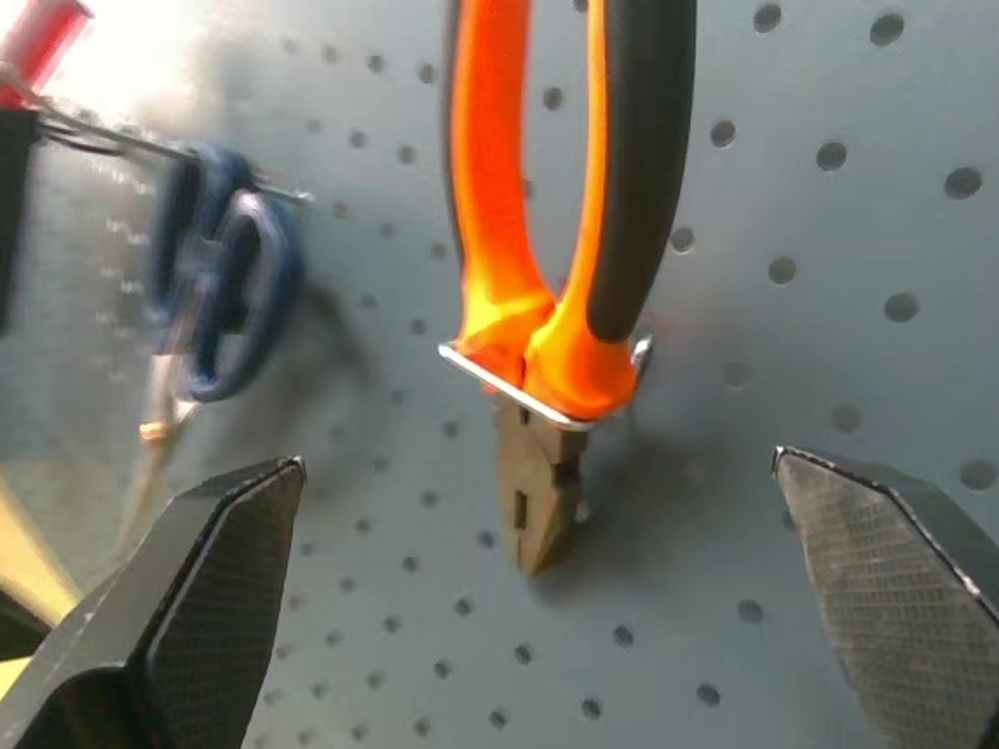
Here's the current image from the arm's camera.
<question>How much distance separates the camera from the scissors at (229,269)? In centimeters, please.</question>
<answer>Somewhere near 22.9 centimeters.</answer>
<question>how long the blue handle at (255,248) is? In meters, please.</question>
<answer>About 0.070 meters, I think.</answer>
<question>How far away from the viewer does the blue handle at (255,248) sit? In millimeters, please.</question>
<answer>The camera is 230 millimeters from the blue handle at (255,248).</answer>
